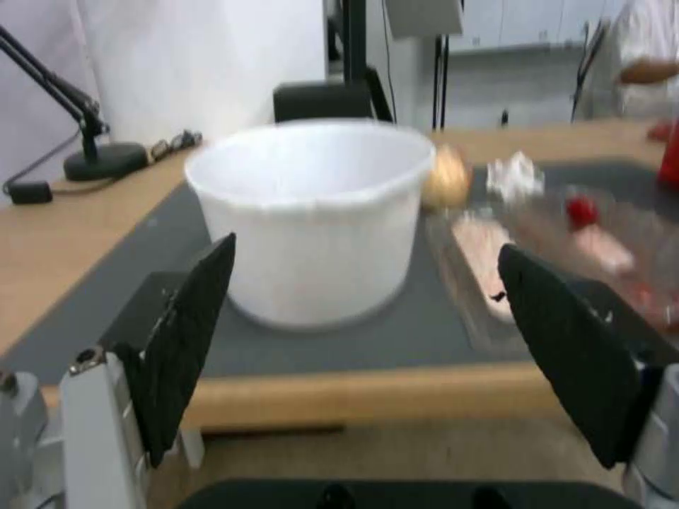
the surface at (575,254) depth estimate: 32.5 centimetres
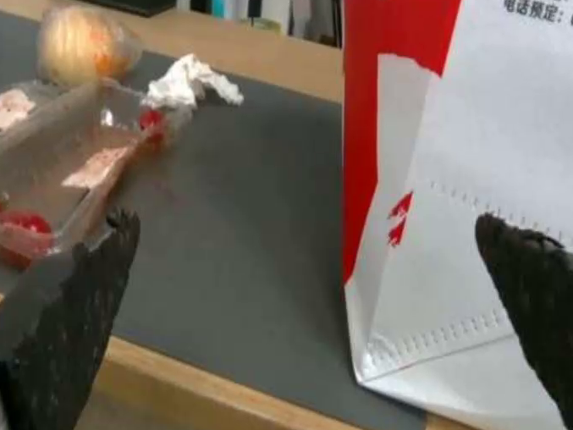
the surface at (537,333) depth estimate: 10.3 centimetres
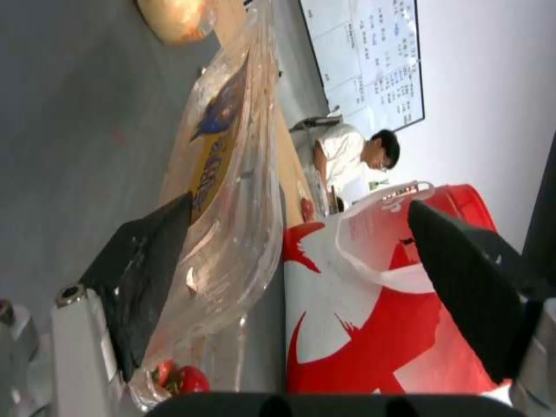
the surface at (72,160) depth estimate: 16.0 centimetres
